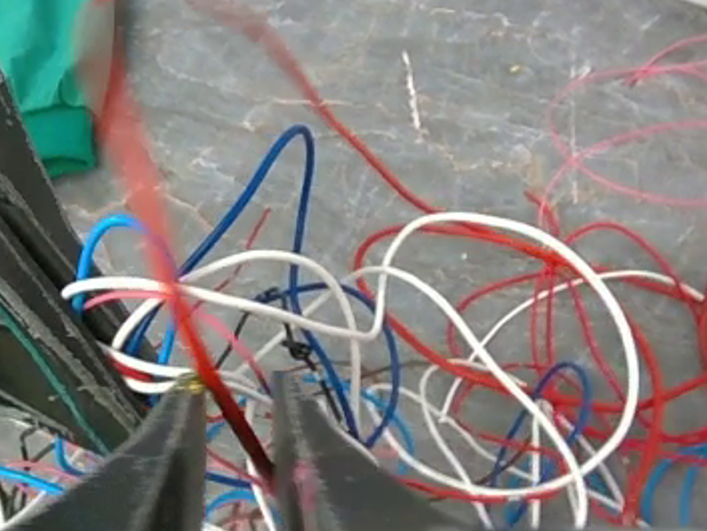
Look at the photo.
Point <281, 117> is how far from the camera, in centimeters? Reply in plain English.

The camera is separated from point <281, 117> by 46.5 centimeters.

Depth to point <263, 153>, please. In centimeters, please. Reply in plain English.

The estimated depth of point <263, 153> from the camera is 45.6 centimeters.

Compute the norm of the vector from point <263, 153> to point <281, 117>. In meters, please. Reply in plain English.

The distance from point <263, 153> to point <281, 117> is 0.026 meters.

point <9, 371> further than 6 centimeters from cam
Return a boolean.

True

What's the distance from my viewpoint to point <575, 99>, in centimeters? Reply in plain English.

The distance from the camera to point <575, 99> is 41.5 centimeters.

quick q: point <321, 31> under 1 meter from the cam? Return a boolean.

True

